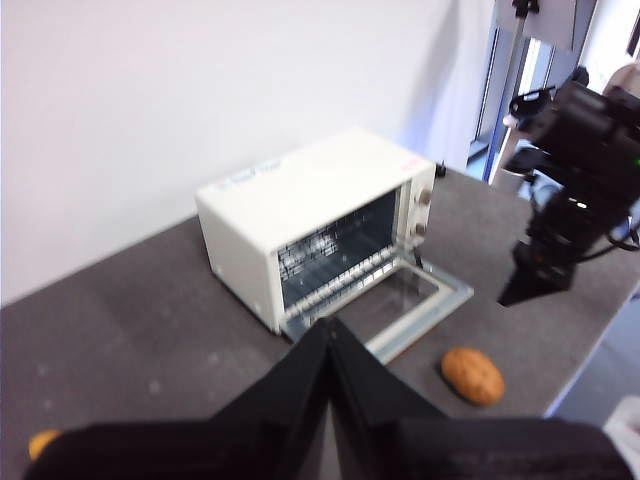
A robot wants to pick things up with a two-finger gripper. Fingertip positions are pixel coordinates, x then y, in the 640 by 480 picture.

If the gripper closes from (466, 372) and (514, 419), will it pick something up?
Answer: No

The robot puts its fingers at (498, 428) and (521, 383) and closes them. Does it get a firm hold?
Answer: No

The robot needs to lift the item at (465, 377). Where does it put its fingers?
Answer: [[473, 413], [499, 368]]

